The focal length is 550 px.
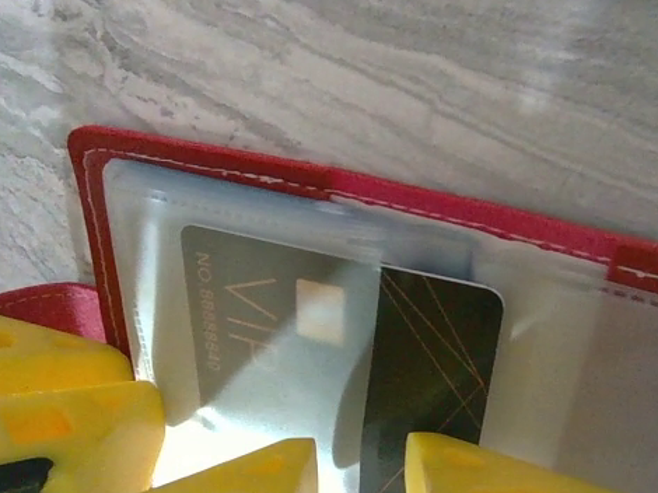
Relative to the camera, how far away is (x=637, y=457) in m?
0.07

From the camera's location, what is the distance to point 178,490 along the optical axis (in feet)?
0.24

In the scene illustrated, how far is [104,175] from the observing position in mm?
110

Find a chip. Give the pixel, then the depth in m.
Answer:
[318, 311], 0.090 m

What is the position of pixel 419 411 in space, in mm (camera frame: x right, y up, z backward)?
(15, -27, -87)

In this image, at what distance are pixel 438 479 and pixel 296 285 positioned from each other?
3.7 cm

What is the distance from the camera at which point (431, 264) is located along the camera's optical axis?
0.08m

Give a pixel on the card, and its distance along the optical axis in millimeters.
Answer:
(434,353), 83 millimeters

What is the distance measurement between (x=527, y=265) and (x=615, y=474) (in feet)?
0.11

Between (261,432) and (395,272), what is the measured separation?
0.161 ft

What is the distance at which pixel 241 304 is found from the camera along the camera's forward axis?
0.324ft

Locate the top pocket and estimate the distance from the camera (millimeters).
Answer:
[149,282], 110 millimeters

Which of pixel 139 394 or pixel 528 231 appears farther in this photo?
pixel 139 394

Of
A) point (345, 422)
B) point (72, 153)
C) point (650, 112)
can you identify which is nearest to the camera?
point (650, 112)

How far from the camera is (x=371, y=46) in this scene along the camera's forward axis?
0.08 m

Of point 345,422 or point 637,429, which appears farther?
point 345,422

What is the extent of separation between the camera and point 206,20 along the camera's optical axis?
9.0 cm

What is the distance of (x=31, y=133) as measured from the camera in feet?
0.41

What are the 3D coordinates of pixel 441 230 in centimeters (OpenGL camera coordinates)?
(1.6, 0.2, -7.8)
